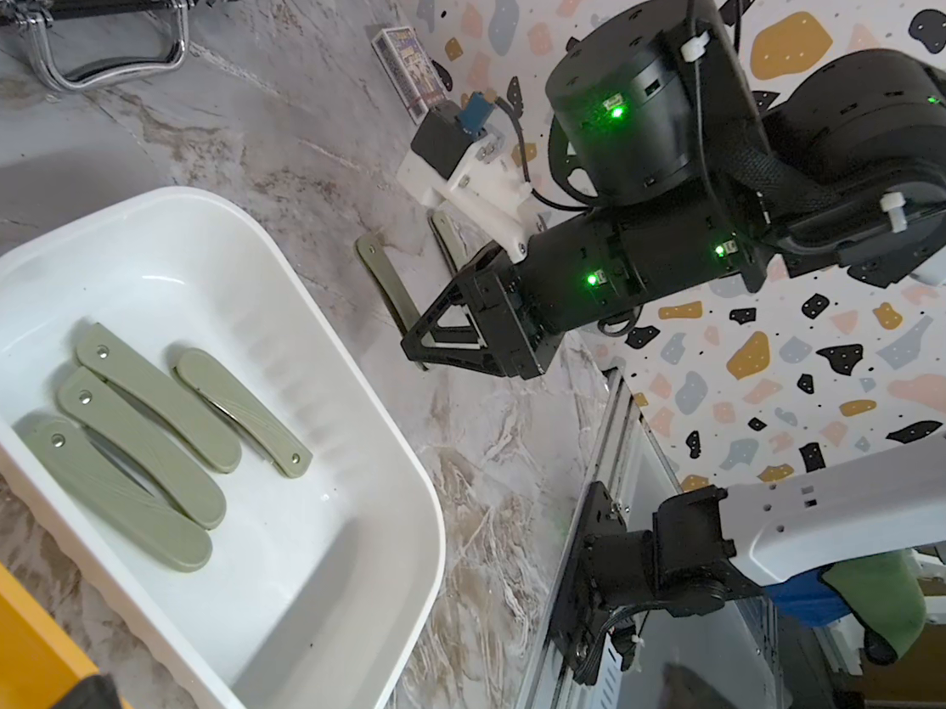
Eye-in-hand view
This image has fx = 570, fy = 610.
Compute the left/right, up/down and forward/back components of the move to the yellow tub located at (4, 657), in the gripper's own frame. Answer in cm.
13.7 cm left, 8.8 cm down and 7.7 cm forward
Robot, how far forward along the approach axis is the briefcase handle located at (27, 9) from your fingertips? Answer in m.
about 0.266 m
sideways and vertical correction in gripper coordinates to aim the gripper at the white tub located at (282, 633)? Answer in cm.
5.8 cm left and 17.0 cm down
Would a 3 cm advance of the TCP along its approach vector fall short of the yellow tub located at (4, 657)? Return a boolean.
true
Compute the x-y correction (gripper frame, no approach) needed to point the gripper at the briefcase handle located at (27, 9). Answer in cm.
17.8 cm left and 11.1 cm up
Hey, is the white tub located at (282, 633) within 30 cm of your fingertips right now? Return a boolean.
true
